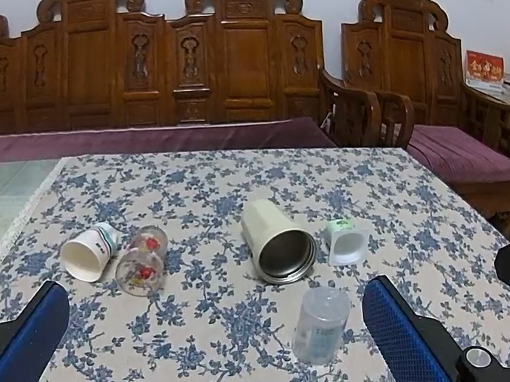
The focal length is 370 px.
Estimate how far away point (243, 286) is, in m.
0.51
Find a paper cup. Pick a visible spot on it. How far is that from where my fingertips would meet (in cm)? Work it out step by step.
Where the fingertips would meet: at (215, 273), depth ≈ 13.1 cm
Paper cup: at (83, 256), depth ≈ 50.6 cm
Ahead = object depth − fingertip depth = 50.6 − 13.1 = 37.5 cm
Right of the fingertips ≈ -19.5 cm
Down from the fingertips ≈ 8.0 cm
Straight-line distance = √(ahead² + right² + down²) = √(37.5² + (-19.5)² + 8.0²) = 43.0 cm
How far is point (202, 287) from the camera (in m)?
0.51
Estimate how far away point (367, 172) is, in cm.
85.2
